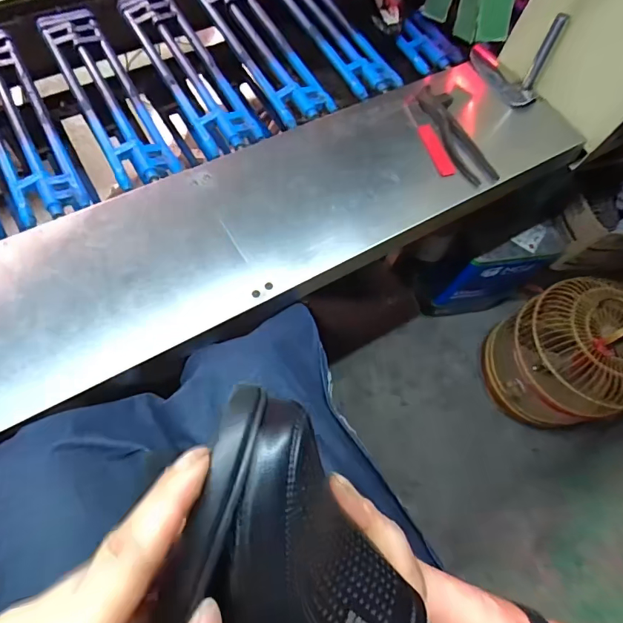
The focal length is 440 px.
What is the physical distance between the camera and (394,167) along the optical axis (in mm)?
672

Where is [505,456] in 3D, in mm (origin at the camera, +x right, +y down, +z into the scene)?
(564, 424, 1309)

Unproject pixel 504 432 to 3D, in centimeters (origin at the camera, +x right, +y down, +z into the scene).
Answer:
(58.2, 36.4, 135.4)

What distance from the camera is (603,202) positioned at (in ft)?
4.524

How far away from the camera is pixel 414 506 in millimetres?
1270

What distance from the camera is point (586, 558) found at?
4.140 feet

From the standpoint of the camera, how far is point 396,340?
1.393 meters

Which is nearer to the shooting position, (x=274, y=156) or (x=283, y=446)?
(x=283, y=446)

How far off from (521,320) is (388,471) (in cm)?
56.7

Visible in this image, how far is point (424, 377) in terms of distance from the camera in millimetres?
1354

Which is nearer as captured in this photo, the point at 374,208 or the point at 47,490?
the point at 47,490

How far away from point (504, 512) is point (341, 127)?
110.3cm

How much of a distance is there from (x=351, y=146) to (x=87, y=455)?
54.5 cm

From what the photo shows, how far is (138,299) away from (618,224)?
4.728 feet

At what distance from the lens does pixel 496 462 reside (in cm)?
129.1

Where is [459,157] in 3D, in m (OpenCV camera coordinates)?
(0.230, -0.240, 0.696)

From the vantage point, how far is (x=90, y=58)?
29.70 inches

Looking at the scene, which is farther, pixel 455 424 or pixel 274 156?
pixel 455 424

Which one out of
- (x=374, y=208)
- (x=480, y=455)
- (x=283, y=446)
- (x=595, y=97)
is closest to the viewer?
(x=283, y=446)

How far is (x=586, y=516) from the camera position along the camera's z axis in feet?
4.178

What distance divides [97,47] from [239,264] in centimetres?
53.2

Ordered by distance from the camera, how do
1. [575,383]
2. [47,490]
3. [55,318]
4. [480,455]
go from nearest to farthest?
[47,490] < [55,318] < [575,383] < [480,455]

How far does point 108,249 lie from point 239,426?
45.1 cm
